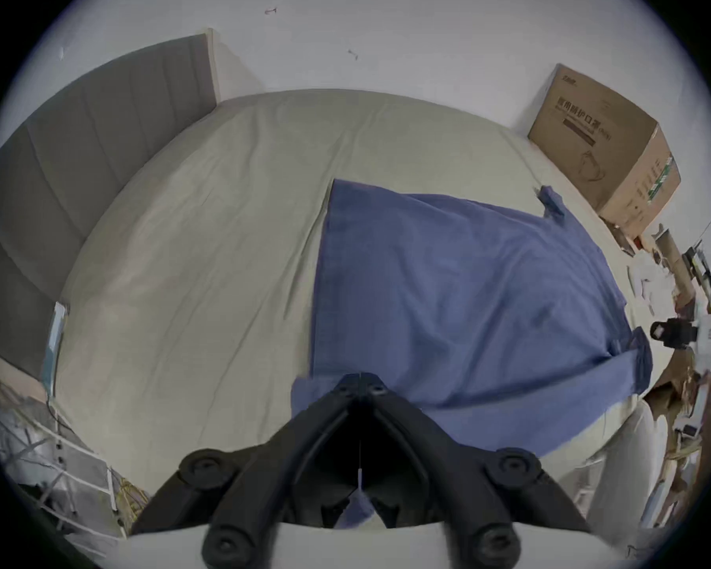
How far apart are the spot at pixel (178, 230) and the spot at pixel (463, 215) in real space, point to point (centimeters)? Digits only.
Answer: 41.1
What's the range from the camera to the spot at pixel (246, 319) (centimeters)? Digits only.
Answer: 19.8
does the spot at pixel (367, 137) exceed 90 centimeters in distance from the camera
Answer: no
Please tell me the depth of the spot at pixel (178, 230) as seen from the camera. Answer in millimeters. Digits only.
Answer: 249
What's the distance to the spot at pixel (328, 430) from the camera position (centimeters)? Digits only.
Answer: 6.8
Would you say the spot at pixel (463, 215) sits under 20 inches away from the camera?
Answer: yes
